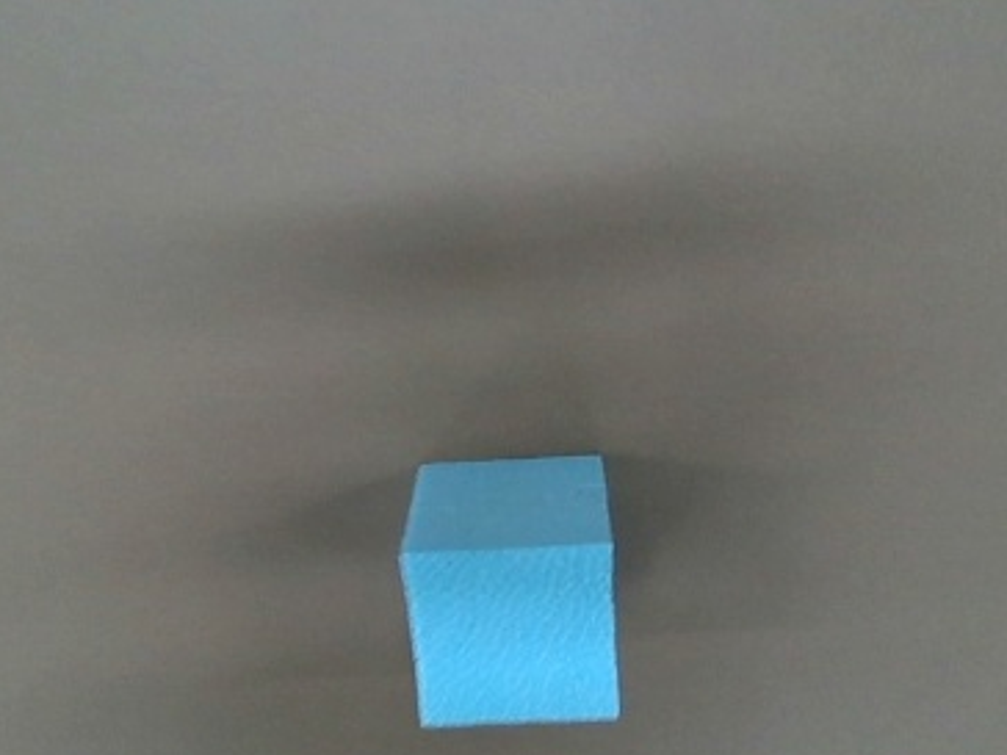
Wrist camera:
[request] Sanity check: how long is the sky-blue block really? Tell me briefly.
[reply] I make the sky-blue block about 8.1cm.
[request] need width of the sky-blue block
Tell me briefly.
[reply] About 5.6cm.
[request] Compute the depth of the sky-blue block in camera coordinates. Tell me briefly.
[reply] Roughly 29.6cm from the viewpoint.
